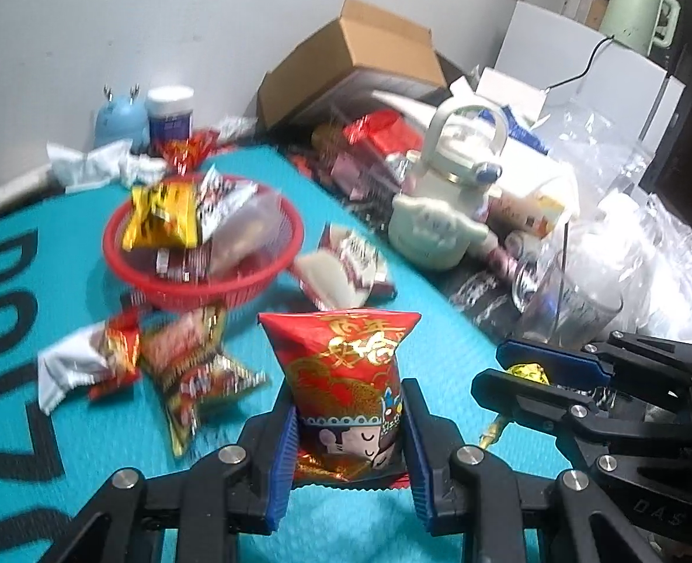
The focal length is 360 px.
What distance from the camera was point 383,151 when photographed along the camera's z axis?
46.7cm

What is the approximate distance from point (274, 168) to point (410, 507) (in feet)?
1.46

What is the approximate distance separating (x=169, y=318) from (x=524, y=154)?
421mm

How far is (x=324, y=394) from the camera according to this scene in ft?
0.31

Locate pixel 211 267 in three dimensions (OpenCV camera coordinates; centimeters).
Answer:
(-12.4, -1.4, 31.5)

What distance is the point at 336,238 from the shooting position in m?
0.33

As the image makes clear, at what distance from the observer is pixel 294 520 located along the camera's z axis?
18.9 centimetres

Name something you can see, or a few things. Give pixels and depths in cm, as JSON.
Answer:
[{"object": "basket", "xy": [155, 283], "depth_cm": 22.9}, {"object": "red packet", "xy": [345, 372], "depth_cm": 9.5}]

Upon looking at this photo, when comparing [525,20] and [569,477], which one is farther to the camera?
[525,20]

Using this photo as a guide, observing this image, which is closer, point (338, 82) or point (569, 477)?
point (569, 477)

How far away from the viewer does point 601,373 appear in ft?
0.43

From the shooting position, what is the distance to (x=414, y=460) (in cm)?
8.4

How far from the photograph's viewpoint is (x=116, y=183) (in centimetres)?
39.6

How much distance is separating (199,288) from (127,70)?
418mm

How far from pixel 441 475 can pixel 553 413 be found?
72mm

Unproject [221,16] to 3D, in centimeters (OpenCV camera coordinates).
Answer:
(-19.5, -42.1, 42.8)

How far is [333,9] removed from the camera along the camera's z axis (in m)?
0.54

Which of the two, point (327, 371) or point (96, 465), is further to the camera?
point (96, 465)
